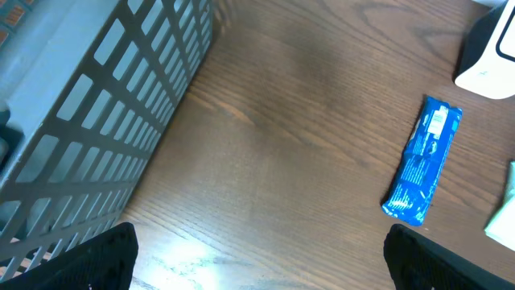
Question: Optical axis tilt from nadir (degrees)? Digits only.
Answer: 10

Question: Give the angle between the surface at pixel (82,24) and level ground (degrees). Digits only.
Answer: 30

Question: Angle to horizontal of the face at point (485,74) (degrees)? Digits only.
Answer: 84

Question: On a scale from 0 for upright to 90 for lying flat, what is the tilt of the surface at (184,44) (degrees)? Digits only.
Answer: 5

